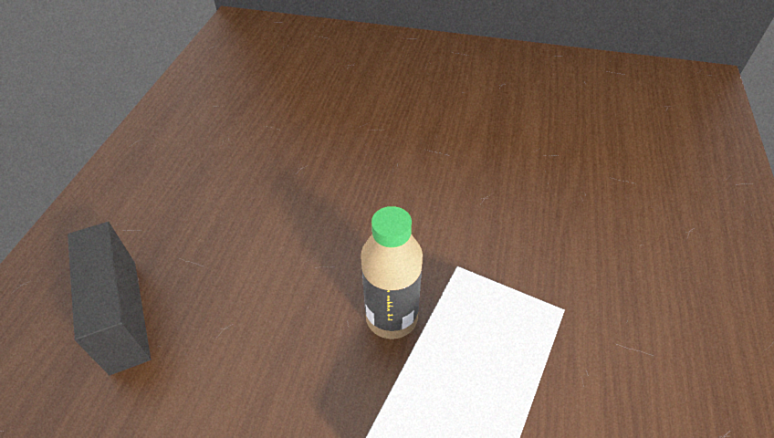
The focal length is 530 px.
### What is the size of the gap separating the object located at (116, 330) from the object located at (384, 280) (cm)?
about 19.6 cm

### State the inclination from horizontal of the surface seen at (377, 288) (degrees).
about 90 deg

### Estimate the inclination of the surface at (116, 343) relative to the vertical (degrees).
about 0 deg

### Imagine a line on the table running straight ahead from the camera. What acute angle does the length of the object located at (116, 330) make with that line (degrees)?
about 23 deg

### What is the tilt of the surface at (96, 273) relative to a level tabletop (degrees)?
about 0 deg

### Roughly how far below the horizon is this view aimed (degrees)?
about 50 deg

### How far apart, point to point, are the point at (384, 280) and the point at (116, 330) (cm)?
about 22.2 cm

